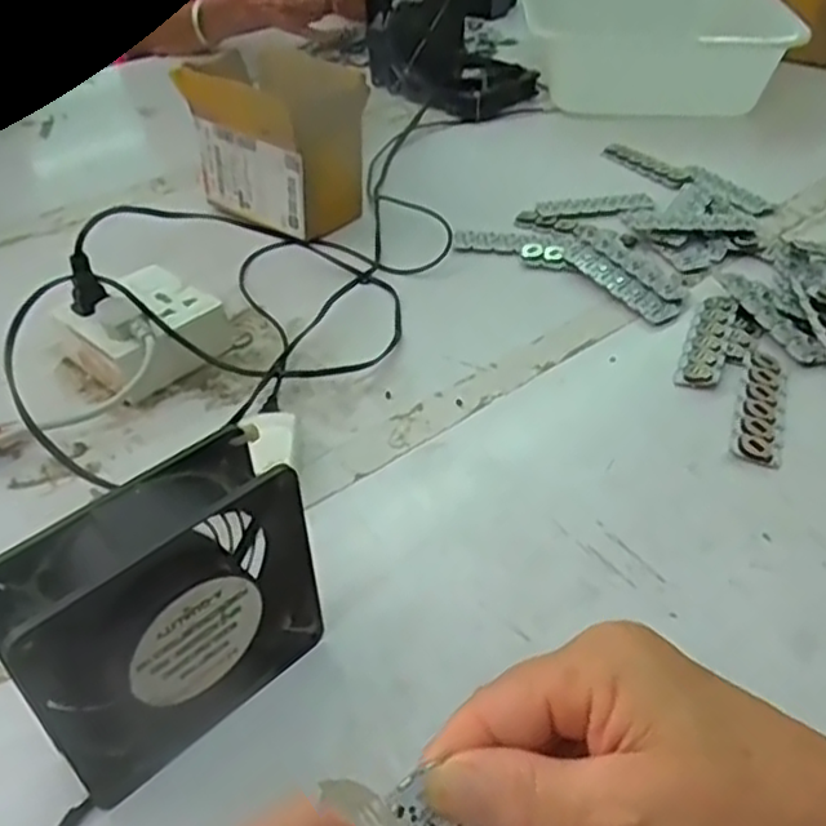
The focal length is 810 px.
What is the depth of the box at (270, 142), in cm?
70.5
